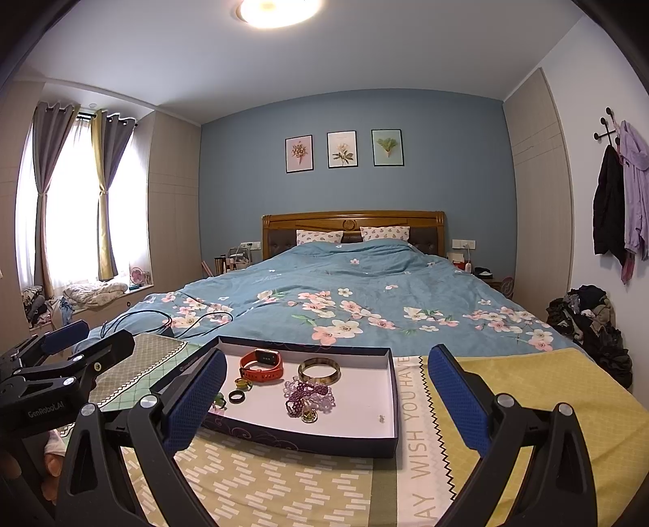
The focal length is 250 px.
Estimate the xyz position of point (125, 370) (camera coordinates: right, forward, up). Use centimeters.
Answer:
(-35.1, 31.1, -15.8)

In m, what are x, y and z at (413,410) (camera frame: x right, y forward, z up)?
(0.108, 0.261, -0.159)

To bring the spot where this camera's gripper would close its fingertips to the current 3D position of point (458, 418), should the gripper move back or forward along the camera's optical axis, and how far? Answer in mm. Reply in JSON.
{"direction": "back", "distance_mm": 54}

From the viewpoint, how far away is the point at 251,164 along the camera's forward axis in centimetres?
248.7

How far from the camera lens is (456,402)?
0.079m

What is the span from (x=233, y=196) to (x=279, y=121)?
101.2 cm

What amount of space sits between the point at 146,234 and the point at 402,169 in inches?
102.89

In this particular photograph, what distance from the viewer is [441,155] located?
2037mm

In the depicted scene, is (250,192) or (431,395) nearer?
(431,395)

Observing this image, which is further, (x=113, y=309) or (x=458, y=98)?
(x=458, y=98)

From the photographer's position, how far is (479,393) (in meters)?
0.069

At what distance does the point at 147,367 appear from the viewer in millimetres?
336

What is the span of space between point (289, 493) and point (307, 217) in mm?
2393

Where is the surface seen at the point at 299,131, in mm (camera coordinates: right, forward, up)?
(-283, 2299, 1592)

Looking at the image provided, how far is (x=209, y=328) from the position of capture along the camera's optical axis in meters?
0.789

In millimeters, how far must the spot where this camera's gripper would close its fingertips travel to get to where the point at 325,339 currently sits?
481

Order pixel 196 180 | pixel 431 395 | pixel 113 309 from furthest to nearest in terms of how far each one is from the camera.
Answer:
pixel 196 180 → pixel 113 309 → pixel 431 395

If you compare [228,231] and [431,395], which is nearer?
[431,395]

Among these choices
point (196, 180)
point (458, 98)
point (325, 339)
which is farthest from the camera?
point (196, 180)

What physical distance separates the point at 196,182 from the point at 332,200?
1.738 m

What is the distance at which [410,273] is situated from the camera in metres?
1.523

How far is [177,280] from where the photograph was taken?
245.6cm

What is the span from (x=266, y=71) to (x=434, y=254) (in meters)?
2.340

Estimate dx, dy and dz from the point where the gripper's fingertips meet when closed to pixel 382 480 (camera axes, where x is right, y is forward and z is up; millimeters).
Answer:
(50, 38, -144)

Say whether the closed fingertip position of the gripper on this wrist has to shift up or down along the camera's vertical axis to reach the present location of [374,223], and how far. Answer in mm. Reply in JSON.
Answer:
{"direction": "up", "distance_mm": 569}

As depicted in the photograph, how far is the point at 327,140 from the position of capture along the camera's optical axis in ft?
7.407

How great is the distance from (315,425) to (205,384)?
208mm
